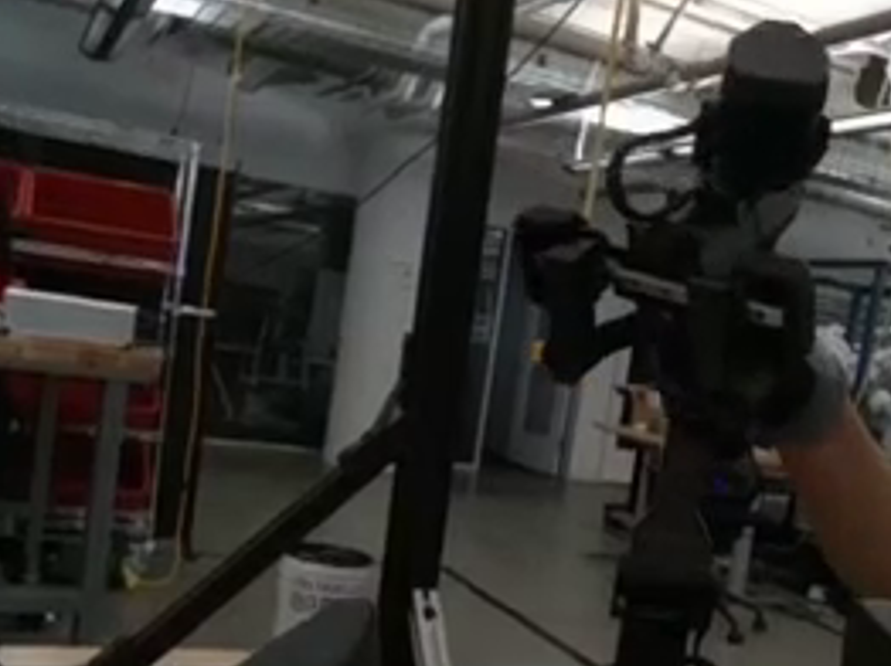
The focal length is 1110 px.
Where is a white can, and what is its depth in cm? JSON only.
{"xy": [331, 562], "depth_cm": 65.8}
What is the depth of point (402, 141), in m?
5.367
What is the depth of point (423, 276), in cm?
80.6
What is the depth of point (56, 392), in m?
3.273
